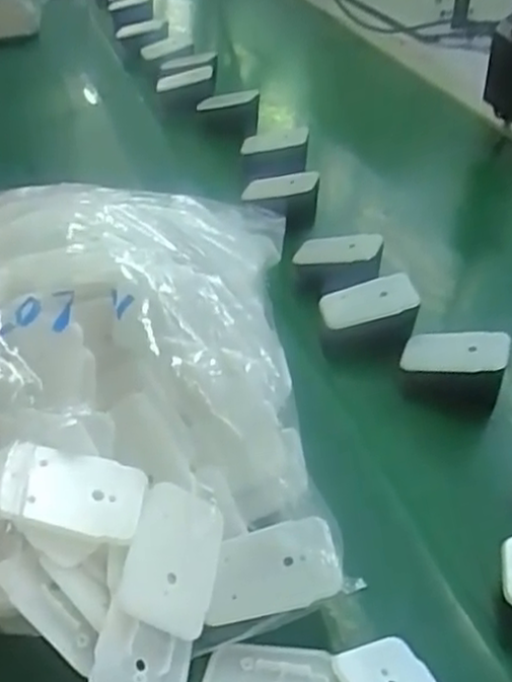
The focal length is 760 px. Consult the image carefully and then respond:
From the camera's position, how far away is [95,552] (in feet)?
1.143

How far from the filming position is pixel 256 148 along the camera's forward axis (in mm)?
775

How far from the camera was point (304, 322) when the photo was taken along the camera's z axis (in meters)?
0.562

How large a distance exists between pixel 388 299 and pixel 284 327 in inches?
3.13

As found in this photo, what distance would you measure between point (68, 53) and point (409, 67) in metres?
0.489

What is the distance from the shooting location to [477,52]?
107.5cm

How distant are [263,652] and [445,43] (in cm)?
95.9

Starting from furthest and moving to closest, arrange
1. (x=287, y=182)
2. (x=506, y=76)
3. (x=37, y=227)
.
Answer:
(x=506, y=76)
(x=287, y=182)
(x=37, y=227)

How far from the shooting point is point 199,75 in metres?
0.899

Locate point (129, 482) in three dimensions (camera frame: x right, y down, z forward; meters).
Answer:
(-0.062, 0.069, 0.368)

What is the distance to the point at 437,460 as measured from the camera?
0.470 m

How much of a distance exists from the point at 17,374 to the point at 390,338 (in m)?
0.266

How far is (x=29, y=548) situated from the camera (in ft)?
1.117

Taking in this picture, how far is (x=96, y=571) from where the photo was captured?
0.348m

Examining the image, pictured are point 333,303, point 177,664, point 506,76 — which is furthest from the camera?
point 506,76

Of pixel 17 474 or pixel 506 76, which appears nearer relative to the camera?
pixel 17 474

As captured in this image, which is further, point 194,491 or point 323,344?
point 323,344

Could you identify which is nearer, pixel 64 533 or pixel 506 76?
pixel 64 533

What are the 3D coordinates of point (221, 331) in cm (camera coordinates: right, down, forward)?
(-1.9, -0.5, 41.2)

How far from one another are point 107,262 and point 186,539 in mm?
148

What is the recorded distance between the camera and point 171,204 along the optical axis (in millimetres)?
475

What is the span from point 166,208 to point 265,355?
0.399ft

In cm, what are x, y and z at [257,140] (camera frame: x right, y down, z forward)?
(0.1, -20.1, 76.6)
